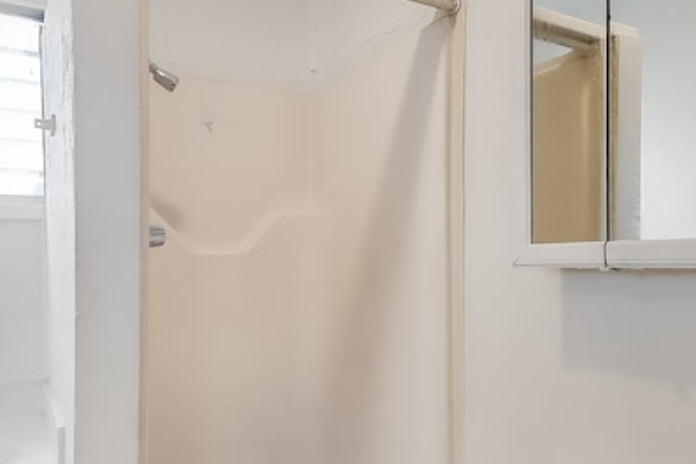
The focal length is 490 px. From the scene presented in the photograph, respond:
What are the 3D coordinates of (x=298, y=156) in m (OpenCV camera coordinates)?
(-0.19, -0.29, 1.93)

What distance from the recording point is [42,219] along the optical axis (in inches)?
65.1

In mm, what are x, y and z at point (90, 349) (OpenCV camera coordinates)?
(-449, 206, 844)

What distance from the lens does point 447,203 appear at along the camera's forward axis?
1264 millimetres

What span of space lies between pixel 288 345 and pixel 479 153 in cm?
105

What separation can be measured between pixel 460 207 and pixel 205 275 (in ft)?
3.06

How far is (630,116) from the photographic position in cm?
85

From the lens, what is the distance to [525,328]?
1.04 metres

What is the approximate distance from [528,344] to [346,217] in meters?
0.84

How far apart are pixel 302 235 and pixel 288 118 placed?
452 millimetres

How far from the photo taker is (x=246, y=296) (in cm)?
178

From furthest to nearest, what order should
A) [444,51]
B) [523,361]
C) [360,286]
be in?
[360,286]
[444,51]
[523,361]

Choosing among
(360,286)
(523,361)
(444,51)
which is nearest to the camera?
(523,361)

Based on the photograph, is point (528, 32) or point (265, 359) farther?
point (265, 359)

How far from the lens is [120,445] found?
2.81 ft

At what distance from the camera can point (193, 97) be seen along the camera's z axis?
175 cm

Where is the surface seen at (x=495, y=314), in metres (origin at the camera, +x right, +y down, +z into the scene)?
(0.34, 0.19, 1.12)

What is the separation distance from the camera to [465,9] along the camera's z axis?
4.07 ft

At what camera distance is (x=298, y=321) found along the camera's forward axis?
6.13ft

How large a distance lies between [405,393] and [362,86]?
3.25 ft

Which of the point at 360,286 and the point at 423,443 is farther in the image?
the point at 360,286

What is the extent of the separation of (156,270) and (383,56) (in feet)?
3.26

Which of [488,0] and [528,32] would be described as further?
[488,0]
